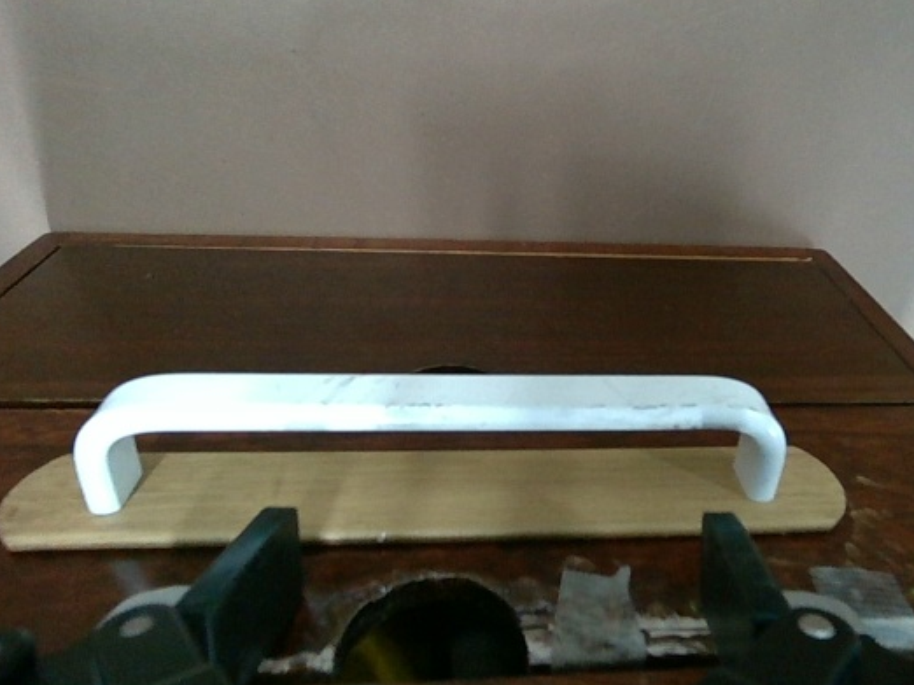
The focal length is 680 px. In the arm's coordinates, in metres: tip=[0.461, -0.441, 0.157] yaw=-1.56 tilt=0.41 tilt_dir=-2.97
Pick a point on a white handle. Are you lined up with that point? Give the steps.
White handle: pixel (428, 402)
Where the gripper would land: (502, 548)
Offset right in the image ≈ -0.015 m
Offset up in the image ≈ 0.040 m
Image right, in the arm's axes = (cos(yaw), sin(yaw)) = (cos(-1.56), sin(-1.56)) = (0.011, -1.000)
Image up, in the arm's axes = (-sin(yaw), cos(yaw)) = (1.000, 0.011)
Move = offset right × image right + offset up × image up = -0.015 × (0.011, -1.000) + 0.040 × (1.000, 0.011) = (0.040, 0.015) m
New position = tip + move = (0.461, -0.441) + (0.040, 0.015) = (0.501, -0.426) m
Distance to move = √(0.040² + 0.015²) = 0.043 m
Lined up (within 0.02 m)? 0.043 ≥ 0.02, so no
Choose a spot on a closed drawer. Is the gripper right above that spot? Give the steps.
Closed drawer: pixel (417, 321)
Where the gripper would land: (502, 548)
Offset right in the image ≈ -0.029 m
Offset up in the image ≈ 0.005 m
Image right, in the arm's axes = (cos(yaw), sin(yaw)) = (cos(-1.56), sin(-1.56)) = (0.011, -1.000)
Image up, in the arm's axes = (-sin(yaw), cos(yaw)) = (1.000, 0.011)
Move = offset right × image right + offset up × image up = -0.029 × (0.011, -1.000) + 0.005 × (1.000, 0.011) = (0.005, 0.029) m
New position = tip + move = (0.461, -0.441) + (0.005, 0.029) = (0.466, -0.412) m
Distance to move = √(0.005² + 0.029²) = 0.029 m
Lined up (within 0.02 m)? 0.029 ≥ 0.02, so no
